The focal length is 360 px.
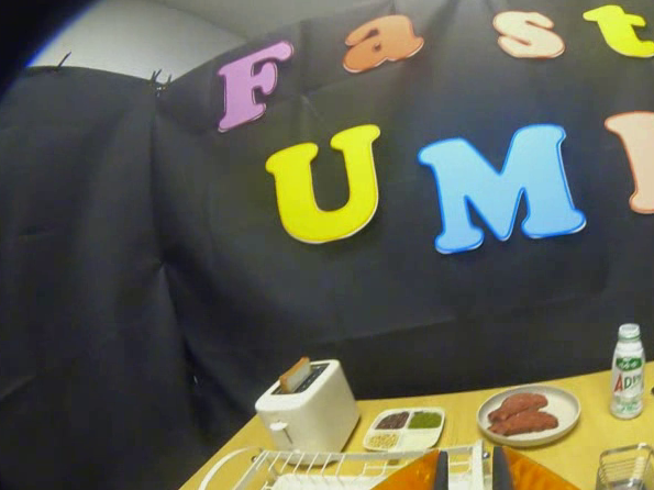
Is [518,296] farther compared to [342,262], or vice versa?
[342,262]

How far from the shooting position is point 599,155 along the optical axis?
2.078 ft

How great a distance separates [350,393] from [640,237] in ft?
2.555

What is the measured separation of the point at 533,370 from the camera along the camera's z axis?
0.672m

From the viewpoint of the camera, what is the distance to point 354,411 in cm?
69.4

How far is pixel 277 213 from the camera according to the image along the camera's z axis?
92.1 cm

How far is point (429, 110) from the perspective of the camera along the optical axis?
0.790 metres

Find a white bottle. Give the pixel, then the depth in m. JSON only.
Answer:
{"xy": [628, 371], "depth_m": 0.374}

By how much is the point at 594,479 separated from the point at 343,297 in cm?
67.8

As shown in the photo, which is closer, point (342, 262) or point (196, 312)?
point (342, 262)

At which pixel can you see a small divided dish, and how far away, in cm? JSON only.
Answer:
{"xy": [406, 429], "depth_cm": 59.2}

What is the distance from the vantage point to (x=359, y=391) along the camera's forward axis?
0.836m

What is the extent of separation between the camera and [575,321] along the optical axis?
64.1 cm

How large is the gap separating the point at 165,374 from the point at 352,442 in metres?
0.660

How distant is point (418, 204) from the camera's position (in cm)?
79.1

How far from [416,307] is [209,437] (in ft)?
2.836

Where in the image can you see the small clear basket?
(632, 480)

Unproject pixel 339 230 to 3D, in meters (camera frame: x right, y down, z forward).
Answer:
(0.027, -0.040, 0.860)

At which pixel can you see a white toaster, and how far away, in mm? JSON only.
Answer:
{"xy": [307, 407], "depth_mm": 557}

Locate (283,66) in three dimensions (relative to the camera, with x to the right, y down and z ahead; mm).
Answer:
(-191, -604, 952)

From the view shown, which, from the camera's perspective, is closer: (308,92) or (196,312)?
(308,92)
